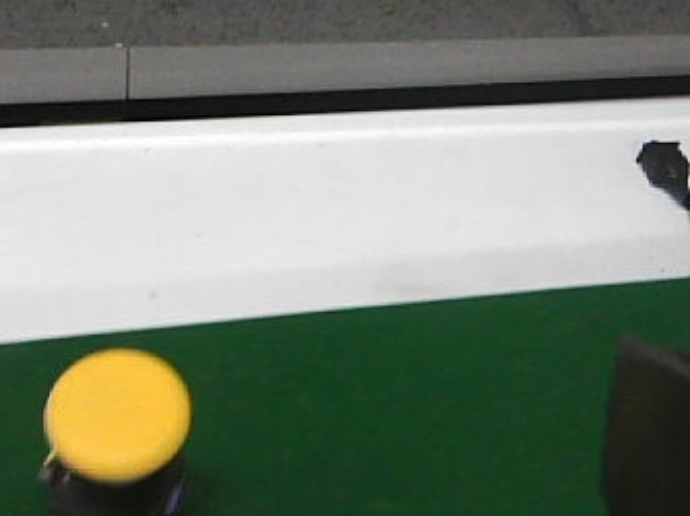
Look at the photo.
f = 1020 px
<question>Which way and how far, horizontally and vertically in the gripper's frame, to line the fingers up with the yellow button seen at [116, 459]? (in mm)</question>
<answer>left by 36; down by 85</answer>
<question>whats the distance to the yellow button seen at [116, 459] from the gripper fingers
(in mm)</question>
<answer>155</answer>
